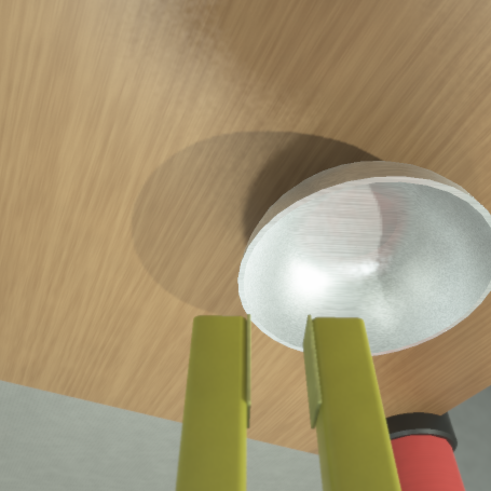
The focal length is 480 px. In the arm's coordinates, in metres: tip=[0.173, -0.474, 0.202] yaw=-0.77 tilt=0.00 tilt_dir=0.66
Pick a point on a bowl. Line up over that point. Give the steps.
Bowl: at (370, 255)
Going straight down, the gripper lands at: (263, 83)
Error right in the picture ≈ 0.075 m
Error up in the picture ≈ -0.111 m
Picture right, in the arm's axes = (cos(yaw), sin(yaw)) = (cos(-0.77), sin(-0.77)) = (0.718, -0.696)
Picture up, in the arm's axes = (-sin(yaw), cos(yaw)) = (0.696, 0.718)
Move = error right × picture right + error up × picture up = 0.075 × (0.718, -0.696) + (-0.111) × (0.696, 0.718) = (-0.023, -0.132) m
Goal = tip + move = (0.173, -0.474) + (-0.023, -0.132) = (0.150, -0.606) m
Length of the move = √((-0.023)² + (-0.132)²) = 0.134 m
Lined up to begin with (within 0.02 m)? 0.134 ≥ 0.02, so no
